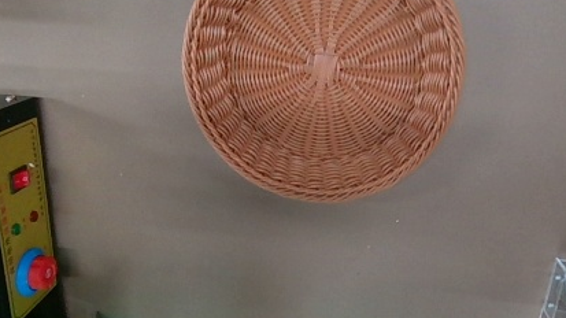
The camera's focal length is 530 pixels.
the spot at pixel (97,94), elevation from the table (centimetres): 0
